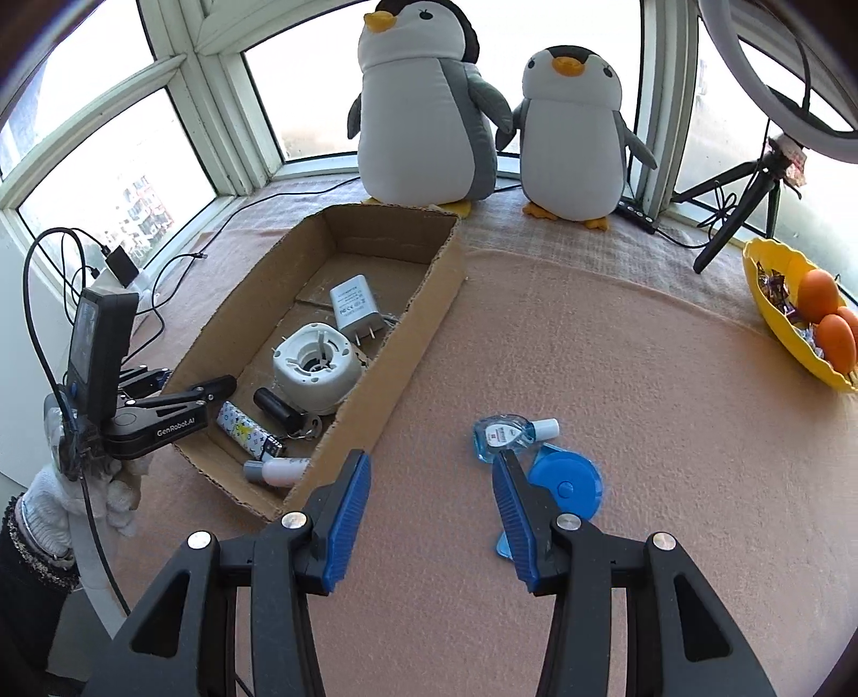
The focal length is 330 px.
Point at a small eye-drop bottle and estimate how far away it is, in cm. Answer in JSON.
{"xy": [502, 431], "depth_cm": 20.3}
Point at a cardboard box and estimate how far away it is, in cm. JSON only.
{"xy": [409, 252], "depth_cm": 30.9}
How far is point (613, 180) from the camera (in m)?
0.270
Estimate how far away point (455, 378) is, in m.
0.247
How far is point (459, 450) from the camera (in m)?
0.218
